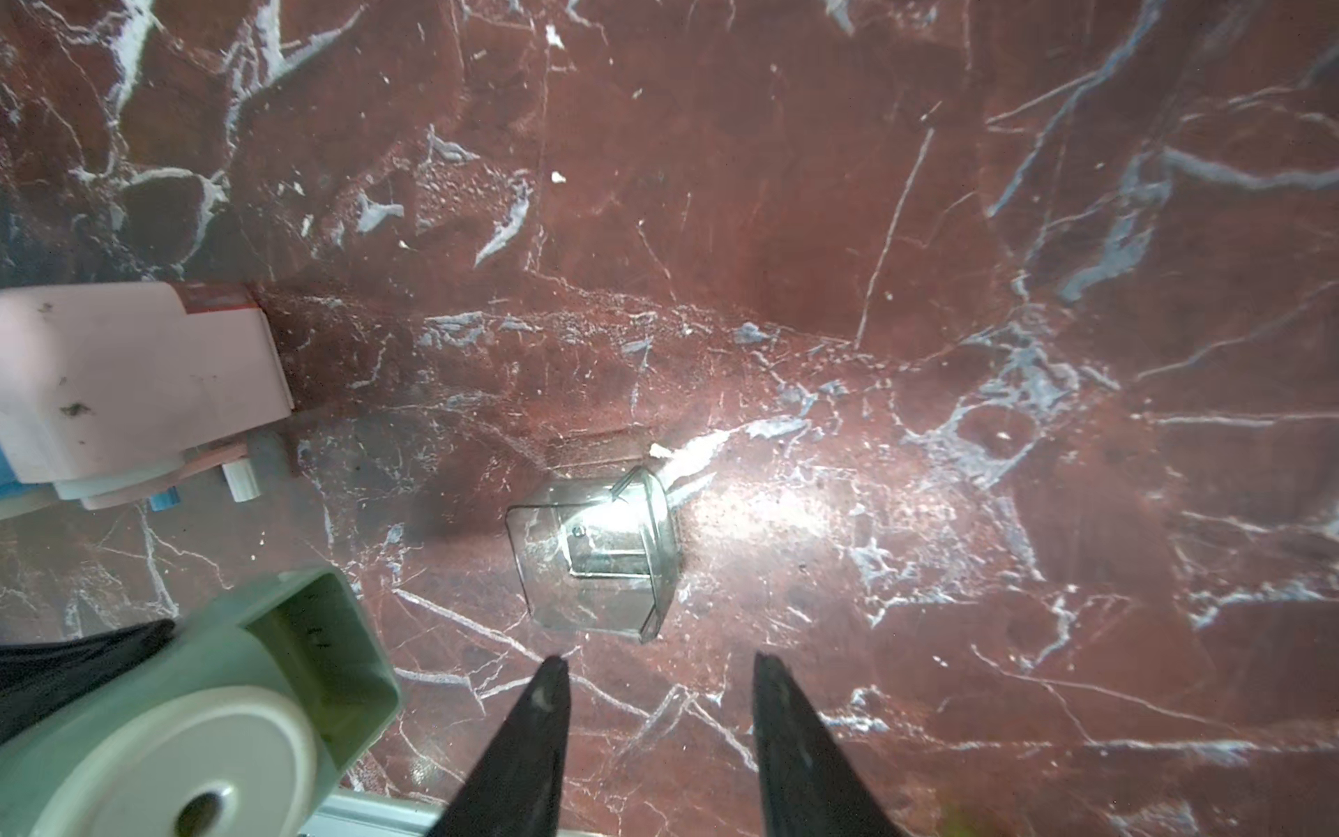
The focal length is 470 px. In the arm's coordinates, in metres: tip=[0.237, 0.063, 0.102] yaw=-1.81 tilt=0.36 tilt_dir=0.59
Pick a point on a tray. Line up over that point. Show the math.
Tray: pixel (598, 555)
Going straight down, the gripper lands at: (725, 499)
Error right in the image ≈ -0.054 m
Error up in the image ≈ -0.032 m
Image right, in the arm's axes = (cos(yaw), sin(yaw)) = (cos(-1.81), sin(-1.81)) = (-0.237, -0.972)
Image up, in the arm's axes = (-sin(yaw), cos(yaw)) = (0.972, -0.237)
Move = error right × image right + error up × image up = -0.054 × (-0.237, -0.972) + (-0.032) × (0.972, -0.237) = (-0.018, 0.060) m
New position = tip + move = (0.237, 0.063) + (-0.018, 0.060) = (0.219, 0.123) m
Length of the move = √((-0.018)² + 0.060²) = 0.063 m
Lined up to begin with (within 0.02 m)? 0.063 ≥ 0.02, so no
